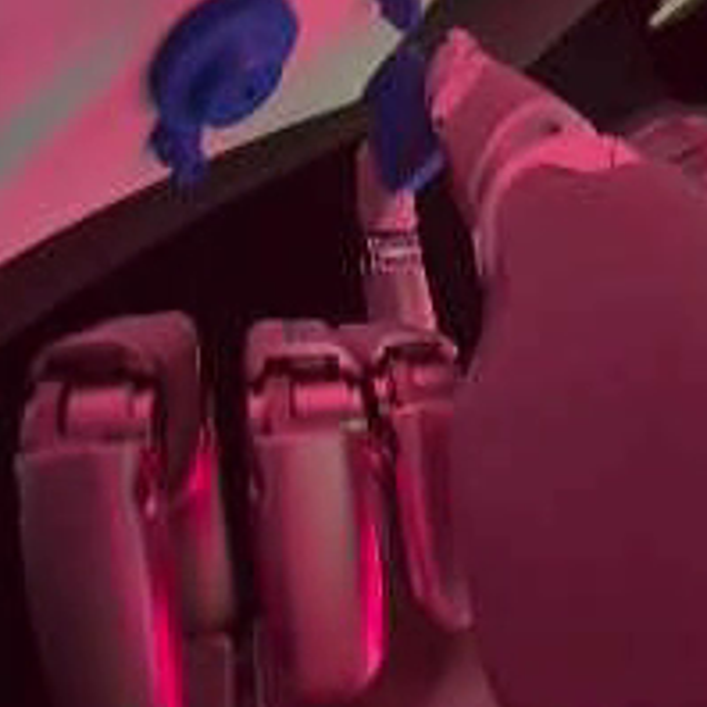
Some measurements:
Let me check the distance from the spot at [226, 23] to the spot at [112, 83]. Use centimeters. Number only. 4.5
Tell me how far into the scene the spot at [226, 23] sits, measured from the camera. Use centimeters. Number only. 15.0
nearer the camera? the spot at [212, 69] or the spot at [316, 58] spot at [212, 69]
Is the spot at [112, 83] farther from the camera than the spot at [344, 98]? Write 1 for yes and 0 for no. 0
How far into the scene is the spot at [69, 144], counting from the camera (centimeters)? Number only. 16.5
